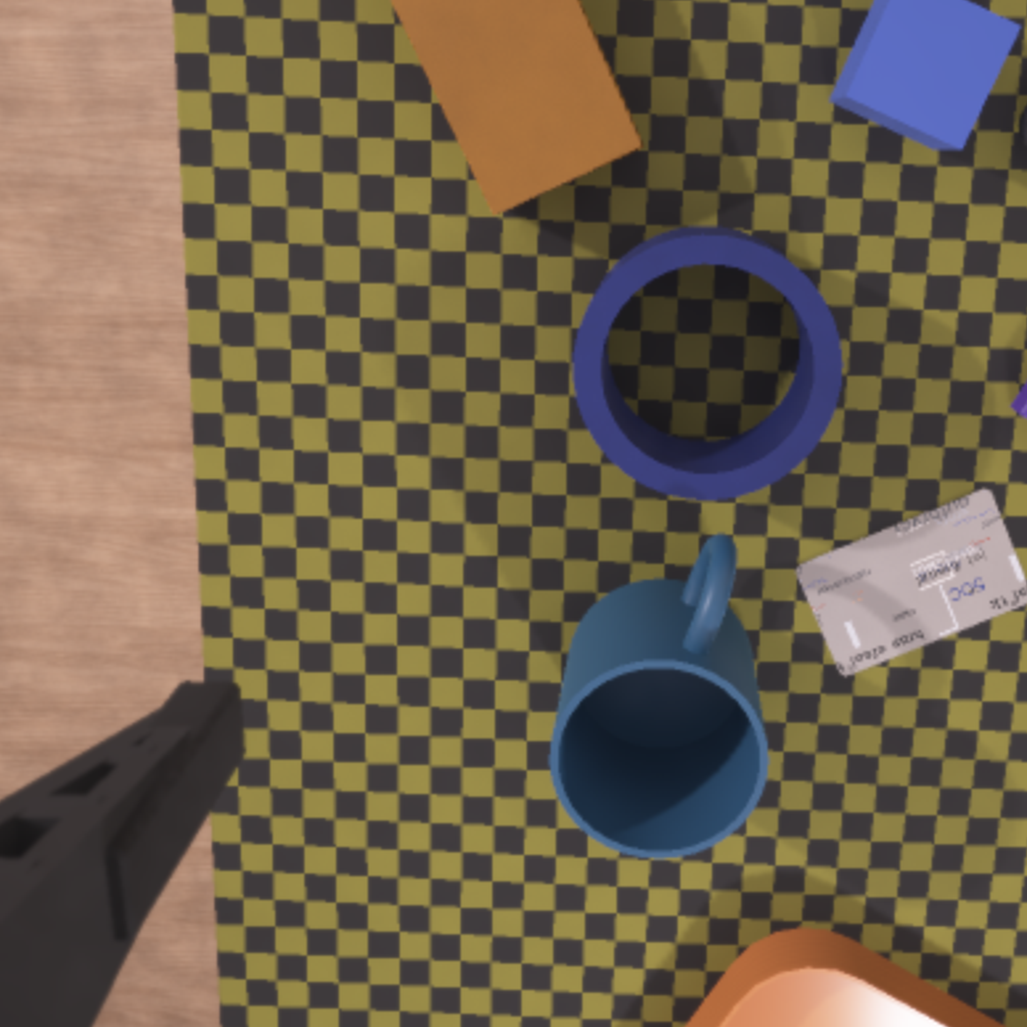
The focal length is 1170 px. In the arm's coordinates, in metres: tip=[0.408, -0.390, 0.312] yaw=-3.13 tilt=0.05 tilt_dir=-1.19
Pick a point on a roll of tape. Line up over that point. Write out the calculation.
Roll of tape: pixel (715, 456)
Spot straight below the gripper: (677, 315)
Offset right in the picture: about 0.015 m
Offset up in the picture: about -0.051 m
Picture right, in the arm's axes = (cos(yaw), sin(yaw)) = (cos(-3.13), sin(-3.13)) = (-1.000, -0.012)
Picture up, in the arm's axes = (-sin(yaw), cos(yaw)) = (0.012, -1.000)
Move = offset right * picture right + offset up * picture up = 0.015 * (-1.000, -0.012) + (-0.051) * (0.012, -1.000) = (-0.016, 0.051) m
Target = tip + move = (0.408, -0.390) + (-0.016, 0.051) = (0.392, -0.339) m
Distance to move = sqrt((-0.016)^2 + 0.051^2) = 0.053 m
Lined up before moving (within 0.02 m)? 0.053 >= 0.02, so no
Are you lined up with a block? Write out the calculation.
Block: pixel (925, 62)
Spot straight below the gripper: (677, 315)
Offset right in the picture: about 0.081 m
Offset up in the picture: about 0.094 m
Picture right, in the arm's axes = (cos(yaw), sin(yaw)) = (cos(-3.13), sin(-3.13)) = (-1.000, -0.012)
Picture up, in the arm's axes = (-sin(yaw), cos(yaw)) = (0.012, -1.000)
Move = offset right * picture right + offset up * picture up = 0.081 * (-1.000, -0.012) + 0.094 * (0.012, -1.000) = (-0.080, -0.095) m
Target = tip + move = (0.408, -0.390) + (-0.080, -0.095) = (0.328, -0.485) m
Distance to move = sqrt((-0.080)^2 + (-0.095)^2) = 0.124 m
Lined up (within 0.02 m)? 0.124 >= 0.02, so no
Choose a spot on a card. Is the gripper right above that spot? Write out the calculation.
Card: pixel (914, 583)
Spot straight below the gripper: (677, 315)
Offset right in the picture: about 0.101 m
Offset up in the picture: about -0.109 m
Picture right, in the arm's axes = (cos(yaw), sin(yaw)) = (cos(-3.13), sin(-3.13)) = (-1.000, -0.012)
Picture up, in the arm's axes = (-sin(yaw), cos(yaw)) = (0.012, -1.000)
Move = offset right * picture right + offset up * picture up = 0.101 * (-1.000, -0.012) + (-0.109) * (0.012, -1.000) = (-0.102, 0.108) m
Target = tip + move = (0.408, -0.390) + (-0.102, 0.108) = (0.306, -0.282) m
Distance to move = sqrt((-0.102)^2 + 0.108^2) = 0.149 m
Lined up (within 0.02 m)? 0.149 >= 0.02, so no
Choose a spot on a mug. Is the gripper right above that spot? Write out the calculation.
Mug: pixel (663, 726)
Spot straight below the gripper: (677, 315)
Offset right in the picture: about -0.001 m
Offset up in the picture: about -0.175 m
Picture right, in the arm's axes = (cos(yaw), sin(yaw)) = (cos(-3.13), sin(-3.13)) = (-1.000, -0.012)
Picture up, in the arm's axes = (-sin(yaw), cos(yaw)) = (0.012, -1.000)
Move = offset right * picture right + offset up * picture up = -0.001 * (-1.000, -0.012) + (-0.175) * (0.012, -1.000) = (-0.001, 0.175) m
Target = tip + move = (0.408, -0.390) + (-0.001, 0.175) = (0.407, -0.215) m
Distance to move = sqrt((-0.001)^2 + 0.175^2) = 0.175 m
Lined up (within 0.02 m)? 0.175 >= 0.02, so no
